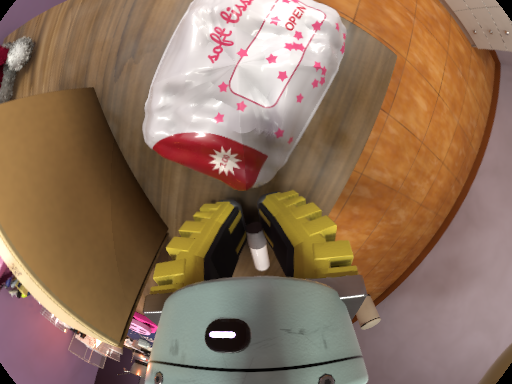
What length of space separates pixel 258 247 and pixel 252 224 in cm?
1.7

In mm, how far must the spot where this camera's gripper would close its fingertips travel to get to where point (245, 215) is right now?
25

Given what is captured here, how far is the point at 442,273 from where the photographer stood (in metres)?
1.03

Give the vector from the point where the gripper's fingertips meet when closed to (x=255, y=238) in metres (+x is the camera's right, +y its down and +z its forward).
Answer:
(0.002, 0.011, 0.007)

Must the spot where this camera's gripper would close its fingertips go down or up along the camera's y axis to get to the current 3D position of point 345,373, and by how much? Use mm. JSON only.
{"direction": "down", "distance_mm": 17}

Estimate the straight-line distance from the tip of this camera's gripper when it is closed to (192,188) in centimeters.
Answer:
5.1

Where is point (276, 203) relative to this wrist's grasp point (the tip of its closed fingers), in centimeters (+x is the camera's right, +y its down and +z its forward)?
(1.4, -1.5, -1.4)

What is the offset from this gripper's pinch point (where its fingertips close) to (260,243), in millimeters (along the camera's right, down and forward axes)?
(5, 15, 10)

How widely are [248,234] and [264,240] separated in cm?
1.3

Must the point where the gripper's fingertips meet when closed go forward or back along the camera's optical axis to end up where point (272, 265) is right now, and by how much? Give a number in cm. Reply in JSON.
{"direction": "forward", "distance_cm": 5.3}

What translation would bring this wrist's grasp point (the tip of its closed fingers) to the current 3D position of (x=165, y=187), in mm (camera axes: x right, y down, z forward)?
(-65, -24, 11)

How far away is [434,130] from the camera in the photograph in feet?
2.61

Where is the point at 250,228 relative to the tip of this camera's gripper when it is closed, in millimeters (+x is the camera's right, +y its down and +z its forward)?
(-2, 4, 11)

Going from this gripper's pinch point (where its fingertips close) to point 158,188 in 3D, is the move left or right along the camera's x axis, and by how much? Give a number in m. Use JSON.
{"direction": "left", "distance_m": 0.072}

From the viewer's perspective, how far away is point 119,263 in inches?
3.26

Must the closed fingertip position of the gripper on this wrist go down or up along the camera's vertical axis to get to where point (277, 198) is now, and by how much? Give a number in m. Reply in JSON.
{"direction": "up", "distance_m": 0.017}

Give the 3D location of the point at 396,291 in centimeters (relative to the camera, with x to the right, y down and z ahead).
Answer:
(166.3, 117.8, 152.3)

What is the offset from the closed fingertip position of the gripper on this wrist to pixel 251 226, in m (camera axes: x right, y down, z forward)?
(-0.001, 0.003, 0.012)

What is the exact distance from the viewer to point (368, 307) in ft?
4.90
